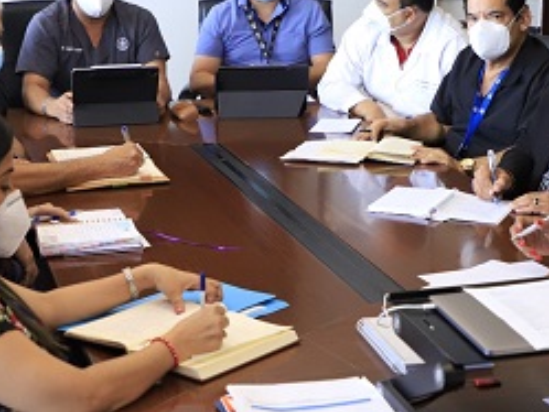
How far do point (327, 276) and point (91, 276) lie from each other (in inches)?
18.2

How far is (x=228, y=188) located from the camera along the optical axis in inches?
117

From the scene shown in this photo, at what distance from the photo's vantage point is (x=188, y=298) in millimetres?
2040

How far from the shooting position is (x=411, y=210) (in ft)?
8.68

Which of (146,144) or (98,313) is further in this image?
(146,144)

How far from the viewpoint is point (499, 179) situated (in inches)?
110

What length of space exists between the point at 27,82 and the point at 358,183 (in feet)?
5.36

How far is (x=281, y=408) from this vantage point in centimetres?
159

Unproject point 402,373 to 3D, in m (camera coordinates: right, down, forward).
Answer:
(0.19, 0.24, 1.68)

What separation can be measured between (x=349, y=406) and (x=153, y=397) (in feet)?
0.96

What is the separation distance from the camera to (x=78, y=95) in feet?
12.5

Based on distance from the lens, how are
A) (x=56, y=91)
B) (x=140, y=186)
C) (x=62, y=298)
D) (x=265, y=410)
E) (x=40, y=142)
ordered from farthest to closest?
(x=56, y=91)
(x=40, y=142)
(x=140, y=186)
(x=62, y=298)
(x=265, y=410)

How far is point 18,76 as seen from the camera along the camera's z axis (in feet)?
14.0

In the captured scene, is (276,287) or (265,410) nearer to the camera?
(265,410)

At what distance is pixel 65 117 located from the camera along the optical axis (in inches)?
152

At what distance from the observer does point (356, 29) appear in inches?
168

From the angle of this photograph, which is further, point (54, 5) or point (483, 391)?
point (54, 5)

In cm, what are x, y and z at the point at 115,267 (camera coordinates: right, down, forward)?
(-32, 12, 233)

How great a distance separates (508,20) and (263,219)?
1.16 meters

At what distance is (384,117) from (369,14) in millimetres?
556

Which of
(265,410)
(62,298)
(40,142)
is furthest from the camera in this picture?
(40,142)

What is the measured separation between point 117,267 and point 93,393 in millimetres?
742

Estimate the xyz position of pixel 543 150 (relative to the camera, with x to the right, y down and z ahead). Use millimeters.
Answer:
(708, -145, 3040)
